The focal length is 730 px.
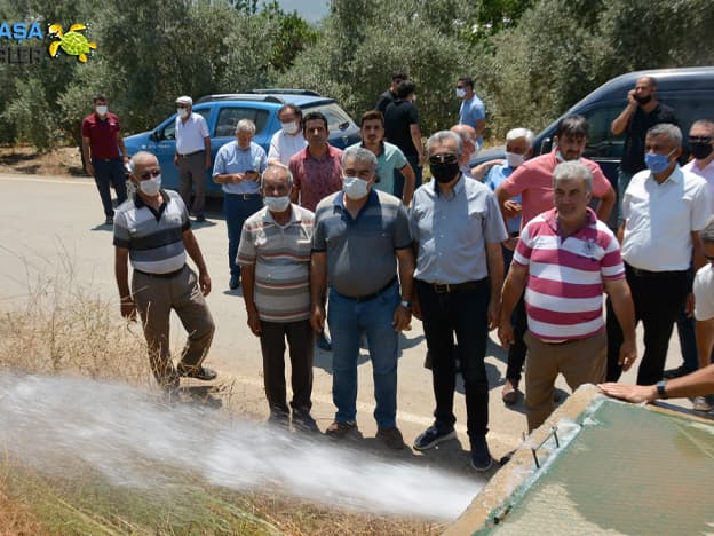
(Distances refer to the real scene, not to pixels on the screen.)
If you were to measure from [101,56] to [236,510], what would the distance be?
15671 millimetres

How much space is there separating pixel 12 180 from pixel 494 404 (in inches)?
537

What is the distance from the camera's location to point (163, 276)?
195 inches

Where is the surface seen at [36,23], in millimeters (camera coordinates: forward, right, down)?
(17777, -8000, -6092)

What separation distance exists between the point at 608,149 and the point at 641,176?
377 cm

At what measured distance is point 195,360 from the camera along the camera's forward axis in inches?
210

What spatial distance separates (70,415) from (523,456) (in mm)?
3078

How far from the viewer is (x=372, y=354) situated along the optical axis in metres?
4.53

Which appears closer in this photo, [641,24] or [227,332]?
[227,332]

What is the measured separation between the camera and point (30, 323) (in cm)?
584

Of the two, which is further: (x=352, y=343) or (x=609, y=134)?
(x=609, y=134)

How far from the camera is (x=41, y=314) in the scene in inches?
217

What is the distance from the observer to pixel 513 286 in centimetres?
413

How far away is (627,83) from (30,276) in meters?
7.15

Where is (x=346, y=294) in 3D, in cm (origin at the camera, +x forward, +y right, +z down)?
(441, -7, 16)

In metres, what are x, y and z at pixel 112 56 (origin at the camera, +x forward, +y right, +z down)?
(16.46, -5.61, -4.85)

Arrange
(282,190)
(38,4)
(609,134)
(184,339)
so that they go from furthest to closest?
(38,4) > (609,134) > (184,339) > (282,190)

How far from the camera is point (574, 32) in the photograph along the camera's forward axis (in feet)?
49.0

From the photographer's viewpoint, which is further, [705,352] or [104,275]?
[104,275]

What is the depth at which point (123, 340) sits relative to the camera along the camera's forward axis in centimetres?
569

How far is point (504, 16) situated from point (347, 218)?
3124 centimetres

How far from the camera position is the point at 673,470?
2241mm

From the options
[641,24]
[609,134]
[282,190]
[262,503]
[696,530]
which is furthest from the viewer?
[641,24]
